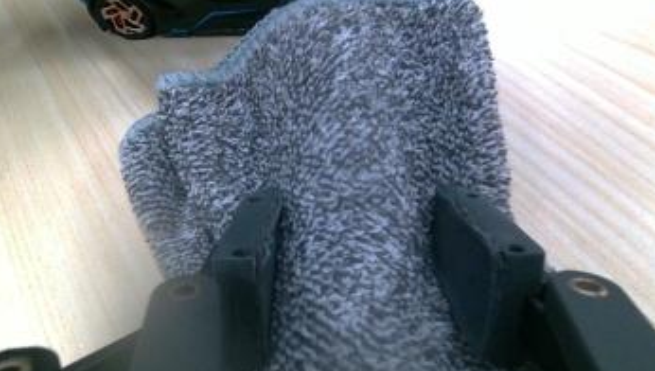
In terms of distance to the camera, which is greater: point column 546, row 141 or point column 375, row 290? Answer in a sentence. Point column 546, row 141, it's more distant.
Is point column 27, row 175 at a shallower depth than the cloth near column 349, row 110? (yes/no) No
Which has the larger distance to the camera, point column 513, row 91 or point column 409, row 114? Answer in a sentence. The farther one is point column 513, row 91.
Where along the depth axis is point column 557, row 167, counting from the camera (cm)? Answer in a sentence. It's about 12.8 cm away.
